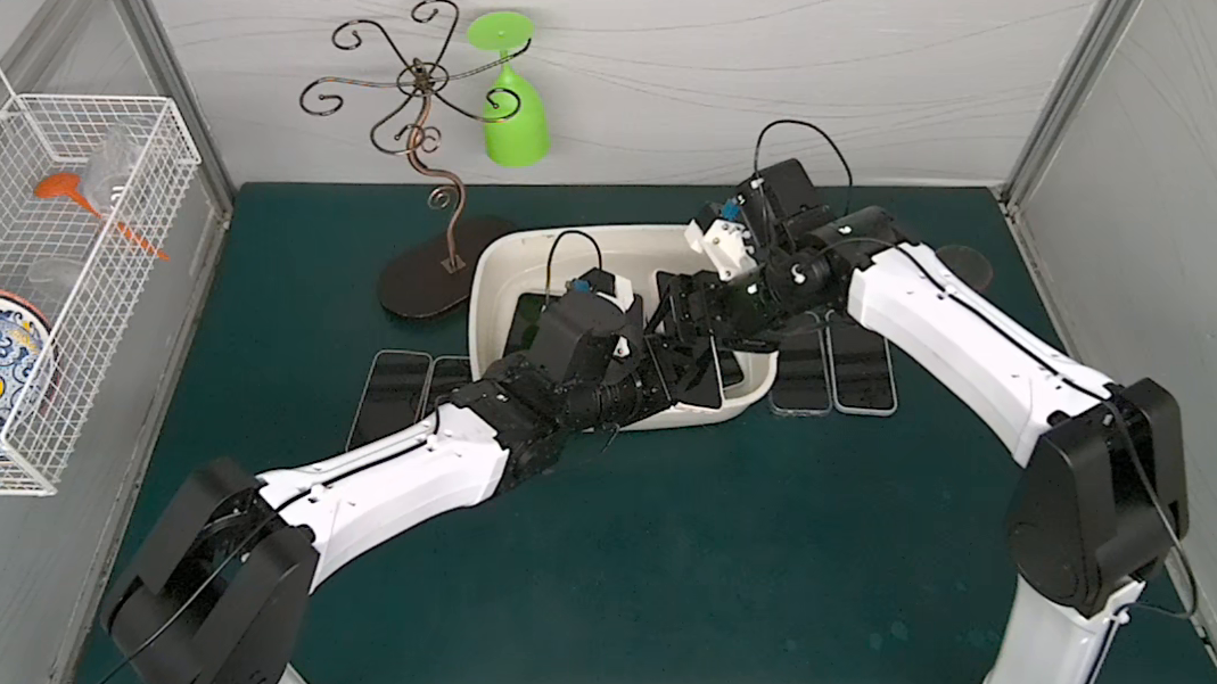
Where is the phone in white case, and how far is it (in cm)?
(806, 390), 101.3 cm
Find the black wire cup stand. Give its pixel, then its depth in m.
(429, 76), 0.917 m
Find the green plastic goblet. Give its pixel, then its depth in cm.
(517, 126), 101.2 cm
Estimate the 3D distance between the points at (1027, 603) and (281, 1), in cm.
98.7
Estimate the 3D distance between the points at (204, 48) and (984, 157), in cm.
109.7
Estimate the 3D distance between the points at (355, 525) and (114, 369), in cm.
31.5
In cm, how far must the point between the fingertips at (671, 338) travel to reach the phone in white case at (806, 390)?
23.8
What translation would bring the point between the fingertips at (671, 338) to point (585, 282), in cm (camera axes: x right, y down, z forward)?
-8.9, -6.0, -7.7
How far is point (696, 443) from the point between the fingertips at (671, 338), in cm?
17.9
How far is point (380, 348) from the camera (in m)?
1.05
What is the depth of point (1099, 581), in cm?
49.7
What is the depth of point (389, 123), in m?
0.86
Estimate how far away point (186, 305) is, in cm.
116.7
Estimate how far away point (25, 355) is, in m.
0.64
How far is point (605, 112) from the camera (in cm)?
114.5
